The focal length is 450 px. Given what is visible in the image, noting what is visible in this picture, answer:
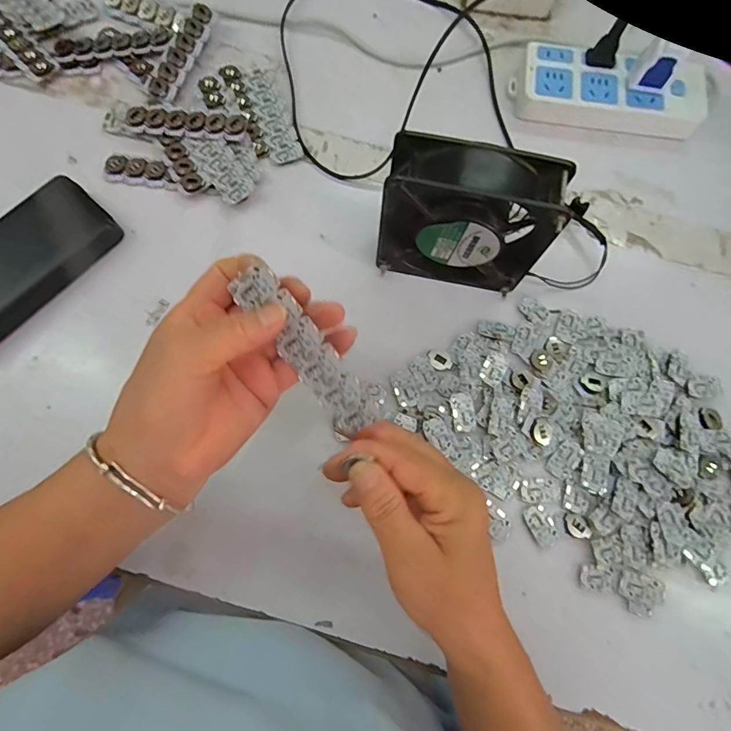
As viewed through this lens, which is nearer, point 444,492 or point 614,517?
point 444,492

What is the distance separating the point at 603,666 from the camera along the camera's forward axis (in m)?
0.317

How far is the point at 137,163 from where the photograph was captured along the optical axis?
0.406m

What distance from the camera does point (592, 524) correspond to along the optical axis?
33.4 centimetres

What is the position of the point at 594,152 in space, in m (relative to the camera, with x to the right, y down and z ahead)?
(0.220, -0.204, 0.430)

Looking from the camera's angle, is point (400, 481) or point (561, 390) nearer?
point (400, 481)

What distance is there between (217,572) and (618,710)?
0.297 meters

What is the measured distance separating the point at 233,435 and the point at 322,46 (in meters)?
0.414

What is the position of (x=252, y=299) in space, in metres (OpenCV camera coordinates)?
(-0.060, -0.035, 0.240)

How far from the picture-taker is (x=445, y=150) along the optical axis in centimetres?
29.3

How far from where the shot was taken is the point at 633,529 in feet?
1.101

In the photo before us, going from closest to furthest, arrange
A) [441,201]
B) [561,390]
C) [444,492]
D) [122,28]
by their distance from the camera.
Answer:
1. [444,492]
2. [441,201]
3. [561,390]
4. [122,28]

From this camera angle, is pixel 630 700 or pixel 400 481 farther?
pixel 630 700

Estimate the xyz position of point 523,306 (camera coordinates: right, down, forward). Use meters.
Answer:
(0.133, -0.050, 0.379)

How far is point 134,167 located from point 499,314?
351 mm

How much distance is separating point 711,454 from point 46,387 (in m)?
0.527

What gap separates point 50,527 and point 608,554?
359 mm

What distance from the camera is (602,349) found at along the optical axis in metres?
0.367

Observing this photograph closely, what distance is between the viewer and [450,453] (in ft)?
1.105

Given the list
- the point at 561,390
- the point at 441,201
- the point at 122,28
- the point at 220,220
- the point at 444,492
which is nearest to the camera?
the point at 444,492

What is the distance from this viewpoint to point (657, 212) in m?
0.412

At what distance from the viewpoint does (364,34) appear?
46.1 centimetres

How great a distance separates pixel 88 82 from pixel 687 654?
0.708m
